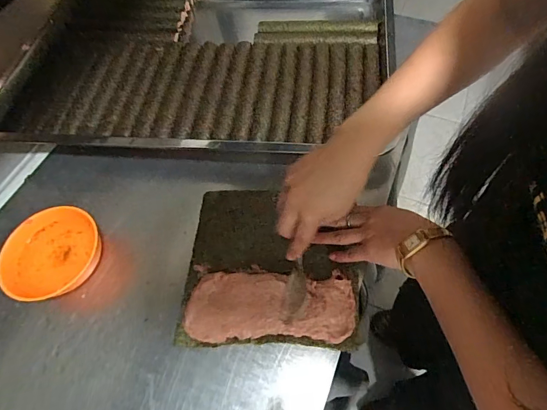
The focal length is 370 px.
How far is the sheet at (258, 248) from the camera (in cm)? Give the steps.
Edge pixels: (183, 302), (362, 302)
Actual size ≈ 21.3 cm
Size in the image = 362 − 183 = 179 px
Distance from the camera = focal length × actual size ÷ size in the image = 370 × 21.3 ÷ 179 = 44.0 cm
